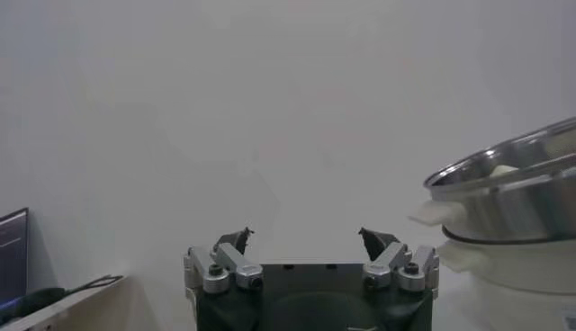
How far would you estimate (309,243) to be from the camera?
0.706 meters

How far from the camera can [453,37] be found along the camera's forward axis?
0.691m

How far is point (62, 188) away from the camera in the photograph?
0.713 meters

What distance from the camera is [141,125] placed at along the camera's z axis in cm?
70.2

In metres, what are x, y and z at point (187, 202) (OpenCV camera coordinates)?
(-0.241, 0.085, 0.700)

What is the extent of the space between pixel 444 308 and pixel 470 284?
0.262ft

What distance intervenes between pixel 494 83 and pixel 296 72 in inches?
18.23

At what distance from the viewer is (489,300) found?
1.184 ft

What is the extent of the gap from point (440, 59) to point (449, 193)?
0.480 metres

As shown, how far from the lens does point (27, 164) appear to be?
0.719m

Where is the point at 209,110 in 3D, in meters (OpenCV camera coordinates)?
(-0.190, -0.134, 0.699)

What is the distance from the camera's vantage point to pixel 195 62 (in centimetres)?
69.9

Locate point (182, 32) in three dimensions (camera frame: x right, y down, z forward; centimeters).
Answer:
(-25.4, -31.7, 69.8)

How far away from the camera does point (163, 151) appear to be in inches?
27.59

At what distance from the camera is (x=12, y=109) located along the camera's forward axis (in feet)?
2.360

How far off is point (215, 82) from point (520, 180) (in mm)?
614

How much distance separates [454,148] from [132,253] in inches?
31.63

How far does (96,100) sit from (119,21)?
0.197 meters
